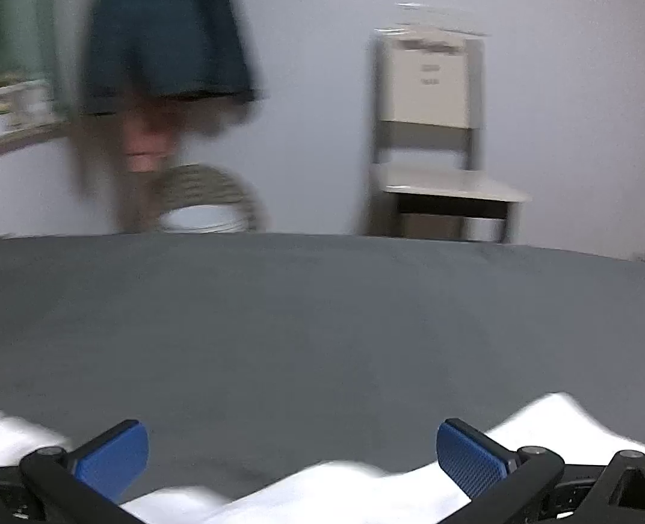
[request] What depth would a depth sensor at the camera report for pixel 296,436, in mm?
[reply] approximately 261 mm
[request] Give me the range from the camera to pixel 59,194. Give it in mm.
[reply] approximately 1251 mm
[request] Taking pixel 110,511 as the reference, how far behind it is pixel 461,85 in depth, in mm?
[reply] approximately 1407 mm
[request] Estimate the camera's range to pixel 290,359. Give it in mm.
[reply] approximately 337 mm
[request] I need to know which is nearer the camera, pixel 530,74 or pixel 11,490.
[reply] pixel 11,490
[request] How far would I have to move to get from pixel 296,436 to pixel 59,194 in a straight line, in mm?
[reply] approximately 1328 mm
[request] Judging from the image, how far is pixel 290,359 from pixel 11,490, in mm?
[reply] approximately 275 mm
